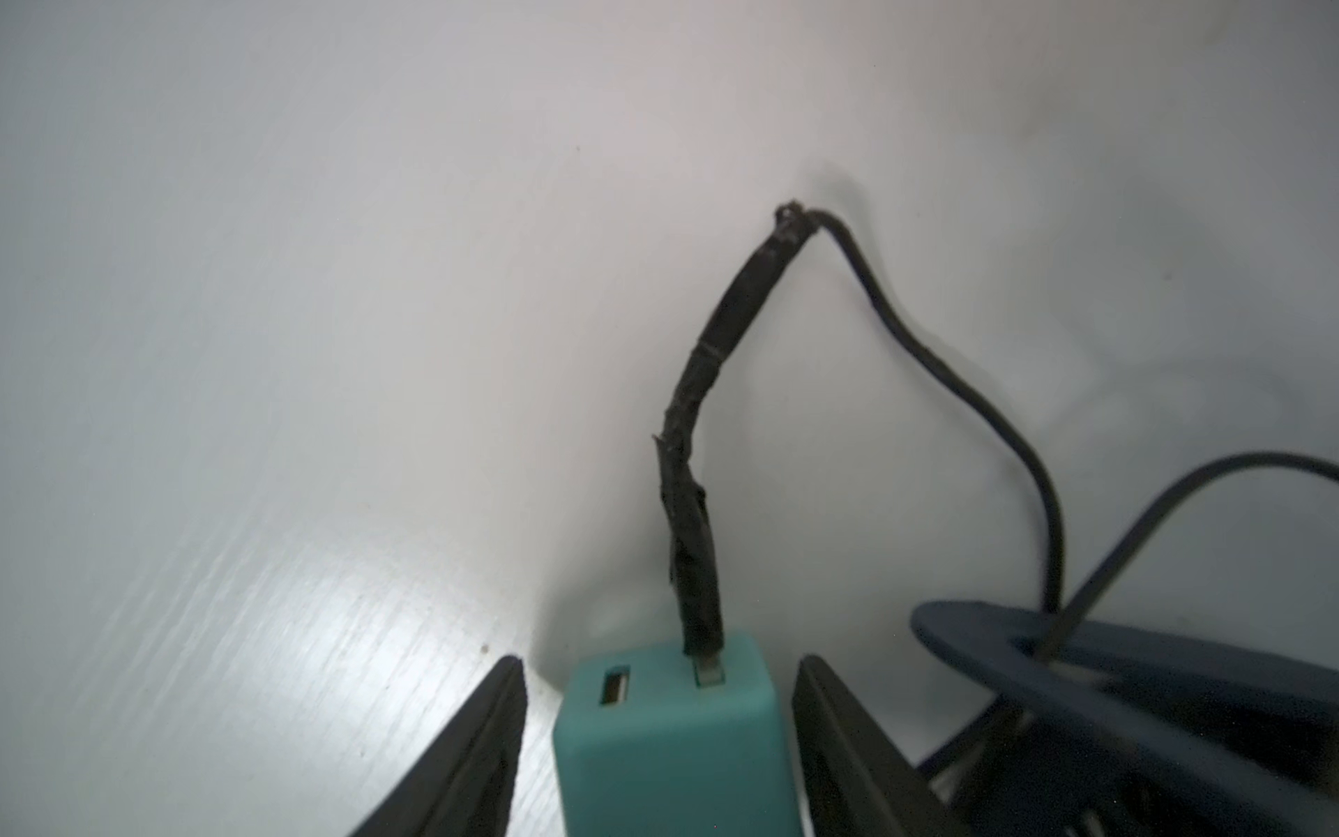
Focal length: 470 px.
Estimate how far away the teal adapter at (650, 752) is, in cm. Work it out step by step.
True size ~ 4.0 cm
Edges: (557, 767), (785, 732)
Size in the image = sqrt((785 - 557)**2 + (767 - 732)**2) = 231 px
Distance from the camera = focal length * true size / size in the image = 470 * 4.0 / 231 = 8.1 cm
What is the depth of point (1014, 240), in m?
0.101
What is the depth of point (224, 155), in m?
0.097
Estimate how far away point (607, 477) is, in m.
0.102
